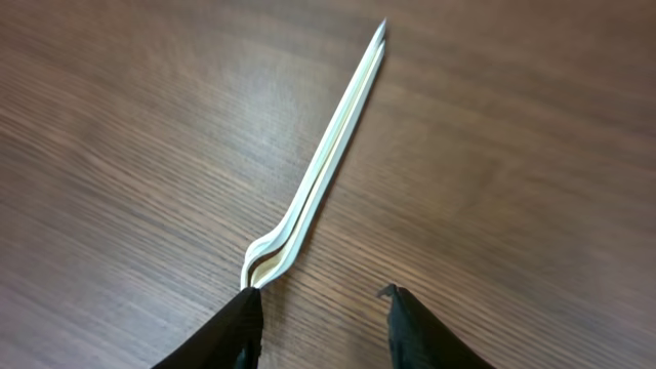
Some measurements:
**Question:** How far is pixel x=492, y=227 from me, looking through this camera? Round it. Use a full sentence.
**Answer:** The camera sees pixel x=492, y=227 at a depth of 15 centimetres.

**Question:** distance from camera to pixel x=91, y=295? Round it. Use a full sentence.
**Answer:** Pixel x=91, y=295 lies at roughly 18 centimetres from the camera.

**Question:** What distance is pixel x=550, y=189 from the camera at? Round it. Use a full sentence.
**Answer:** The distance between the camera and pixel x=550, y=189 comes out to 15 centimetres.

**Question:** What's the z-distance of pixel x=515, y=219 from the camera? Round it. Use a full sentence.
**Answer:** The camera is separated from pixel x=515, y=219 by 15 centimetres.

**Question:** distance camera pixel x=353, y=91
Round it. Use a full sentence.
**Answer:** Pixel x=353, y=91 sits 17 centimetres from the camera.

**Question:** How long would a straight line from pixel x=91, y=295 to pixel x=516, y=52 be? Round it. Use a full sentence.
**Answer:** Pixel x=91, y=295 and pixel x=516, y=52 are 25 centimetres apart.

